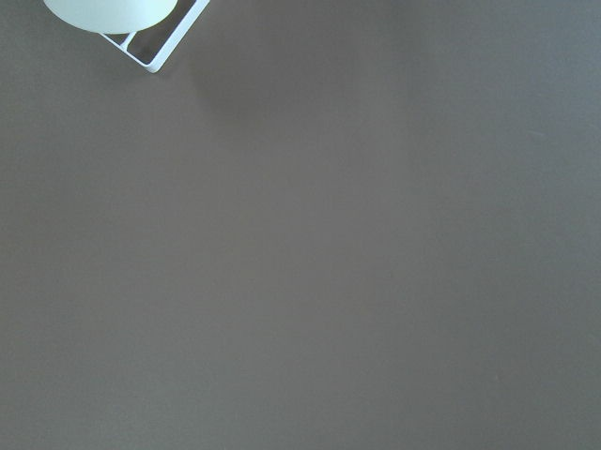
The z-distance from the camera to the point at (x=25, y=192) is 12.4 inches.
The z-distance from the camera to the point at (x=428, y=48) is 12.5 inches.
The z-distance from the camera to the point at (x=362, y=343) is 12.7 inches.
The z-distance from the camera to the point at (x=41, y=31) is 12.3 inches.
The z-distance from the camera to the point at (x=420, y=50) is 12.5 inches.
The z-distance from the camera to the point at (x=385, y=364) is 12.8 inches.
